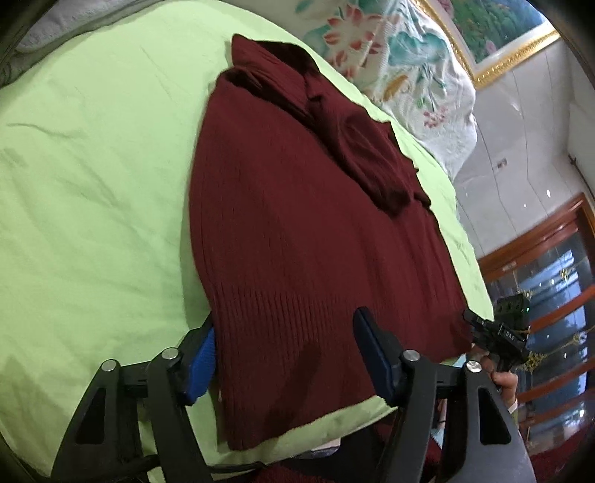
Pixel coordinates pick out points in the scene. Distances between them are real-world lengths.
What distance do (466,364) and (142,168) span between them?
7.74 inches

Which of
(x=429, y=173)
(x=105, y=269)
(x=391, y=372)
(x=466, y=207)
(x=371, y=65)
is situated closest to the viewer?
(x=391, y=372)

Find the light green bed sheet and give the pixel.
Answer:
(93,186)

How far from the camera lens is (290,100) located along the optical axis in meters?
0.246

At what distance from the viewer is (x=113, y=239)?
0.094m

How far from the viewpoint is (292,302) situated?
4.98 inches

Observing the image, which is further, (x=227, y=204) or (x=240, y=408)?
(x=227, y=204)

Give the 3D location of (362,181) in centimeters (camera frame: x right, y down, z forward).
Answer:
(8.7, -8.5, 27.2)

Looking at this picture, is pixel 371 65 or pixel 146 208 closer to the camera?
pixel 146 208

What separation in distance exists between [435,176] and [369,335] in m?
1.033

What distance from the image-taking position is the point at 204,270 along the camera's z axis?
115 mm

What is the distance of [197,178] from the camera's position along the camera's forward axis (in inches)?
5.38

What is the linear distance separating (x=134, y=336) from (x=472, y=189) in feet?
7.865

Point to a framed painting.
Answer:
[513, 41]

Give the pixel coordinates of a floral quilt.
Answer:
(402, 62)

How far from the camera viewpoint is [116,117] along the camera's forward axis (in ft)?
0.363

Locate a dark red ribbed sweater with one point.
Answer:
(298, 231)

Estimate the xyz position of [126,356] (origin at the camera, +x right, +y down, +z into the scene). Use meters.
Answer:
(-0.079, 0.051, 0.079)

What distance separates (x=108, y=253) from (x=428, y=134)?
1.160m

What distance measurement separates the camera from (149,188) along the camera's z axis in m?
0.118

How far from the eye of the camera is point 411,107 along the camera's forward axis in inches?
27.84
